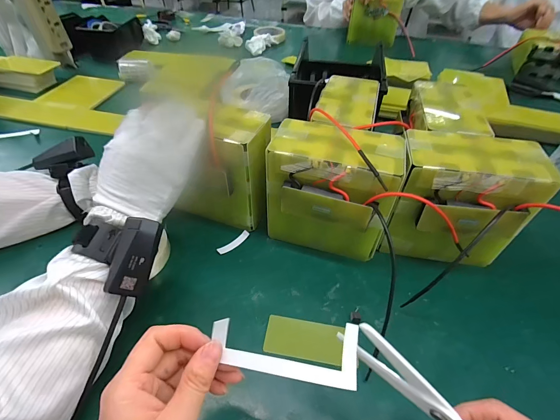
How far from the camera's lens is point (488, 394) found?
10.78 inches

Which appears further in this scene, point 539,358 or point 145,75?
point 145,75

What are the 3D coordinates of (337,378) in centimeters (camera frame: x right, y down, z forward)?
(3.7, 10.8, 18.6)

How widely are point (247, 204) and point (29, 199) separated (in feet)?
0.915

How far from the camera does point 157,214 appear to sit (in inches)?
12.50

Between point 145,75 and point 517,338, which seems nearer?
point 517,338

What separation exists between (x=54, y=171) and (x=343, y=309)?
0.411 m

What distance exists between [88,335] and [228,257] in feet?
0.550

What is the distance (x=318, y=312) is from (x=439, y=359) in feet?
0.427

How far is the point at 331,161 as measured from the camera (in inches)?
11.55

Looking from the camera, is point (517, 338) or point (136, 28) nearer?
point (517, 338)

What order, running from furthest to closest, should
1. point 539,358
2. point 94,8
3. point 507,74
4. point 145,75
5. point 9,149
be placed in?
1. point 94,8
2. point 507,74
3. point 145,75
4. point 9,149
5. point 539,358

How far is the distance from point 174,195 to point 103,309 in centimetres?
12.7

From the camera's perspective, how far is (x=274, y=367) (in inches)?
7.50

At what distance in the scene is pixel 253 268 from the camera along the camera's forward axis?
0.370 meters

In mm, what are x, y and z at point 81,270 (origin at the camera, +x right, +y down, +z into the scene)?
(-176, 54, 261)

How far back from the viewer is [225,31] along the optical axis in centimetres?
90.7

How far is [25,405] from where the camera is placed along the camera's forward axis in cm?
21.5

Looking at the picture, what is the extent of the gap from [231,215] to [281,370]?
0.248 metres

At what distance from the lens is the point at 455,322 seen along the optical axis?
12.77 inches

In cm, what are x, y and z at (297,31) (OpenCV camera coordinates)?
(6.3, -63.9, 106.7)

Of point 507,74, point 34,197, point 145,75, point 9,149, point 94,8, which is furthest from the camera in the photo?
point 94,8

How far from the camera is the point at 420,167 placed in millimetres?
290
